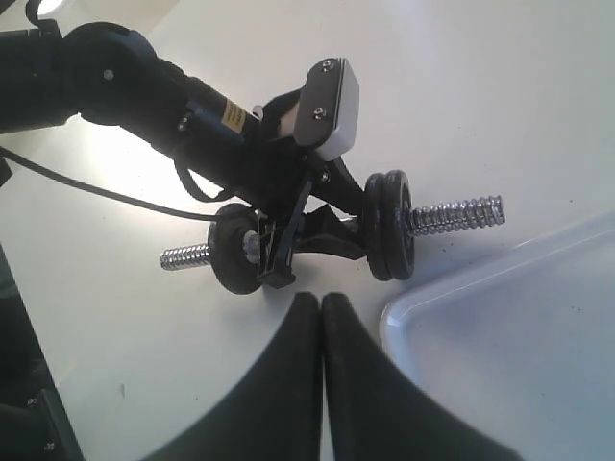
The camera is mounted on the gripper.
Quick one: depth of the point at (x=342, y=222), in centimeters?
Around 35.5 centimeters.
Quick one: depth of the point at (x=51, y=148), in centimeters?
Around 95.0 centimeters.
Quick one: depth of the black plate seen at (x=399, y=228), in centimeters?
Around 32.3 centimeters.
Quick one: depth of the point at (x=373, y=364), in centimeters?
Around 8.8 centimeters.
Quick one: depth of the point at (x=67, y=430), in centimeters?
Around 50.1 centimeters.
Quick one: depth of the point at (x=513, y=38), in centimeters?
Around 52.3 centimeters.
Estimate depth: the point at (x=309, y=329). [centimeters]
Around 9.9 centimeters.
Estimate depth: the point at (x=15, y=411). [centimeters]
Around 49.7 centimeters.
